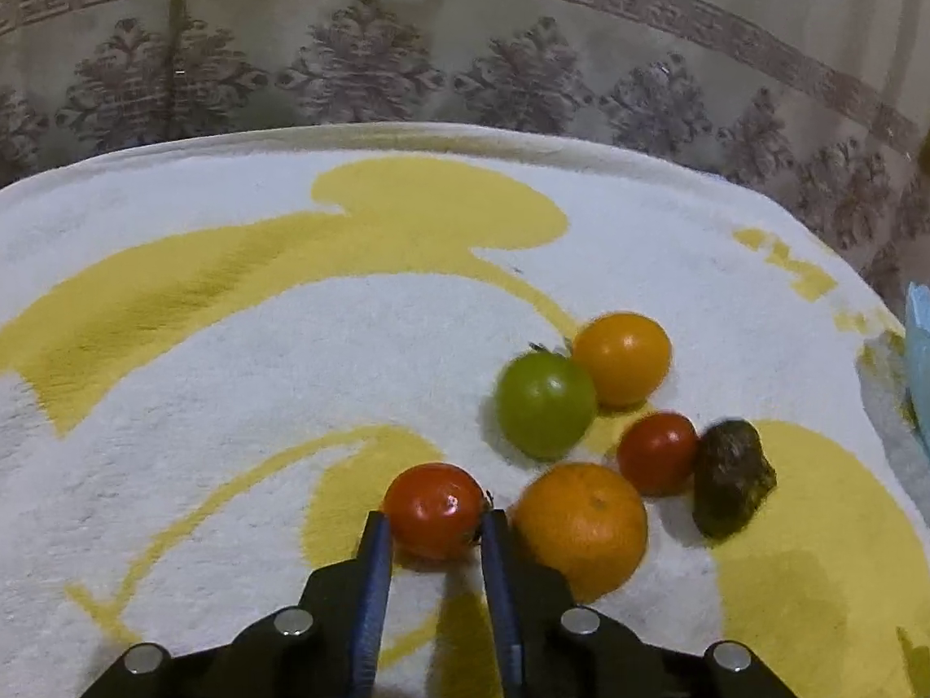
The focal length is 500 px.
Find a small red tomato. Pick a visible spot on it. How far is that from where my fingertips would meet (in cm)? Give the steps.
Where the fingertips would meet: pixel (434, 528), depth ≈ 13.1 cm
Small red tomato: pixel (434, 506), depth ≈ 12.1 cm
Forward = object depth − fingertip depth = 12.1 − 13.1 = -1.0 cm
Right of the fingertips ≈ 0.0 cm
Down from the fingertips ≈ -0.8 cm
Total distance = √(forward² + right² + down²) = √((-1.0)² + 0.0² + (-0.8)²) = 1.3 cm
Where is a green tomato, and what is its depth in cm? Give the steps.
Position in the image: (543, 392)
Opposite edges: (515, 445), (572, 360)
Size in pixels = √((572 − 515)² + (445 − 360)²) = 102 px
Real size ≈ 3.3 cm
Depth = focal length × real size ÷ size in pixels = 500 × 3.3 ÷ 102 = 16.2 cm
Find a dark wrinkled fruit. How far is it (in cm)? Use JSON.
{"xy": [733, 472], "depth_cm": 13.4}
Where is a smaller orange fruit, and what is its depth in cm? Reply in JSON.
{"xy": [584, 524], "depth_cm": 11.8}
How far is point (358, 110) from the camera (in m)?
0.388
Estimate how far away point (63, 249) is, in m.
0.200
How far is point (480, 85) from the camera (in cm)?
38.0
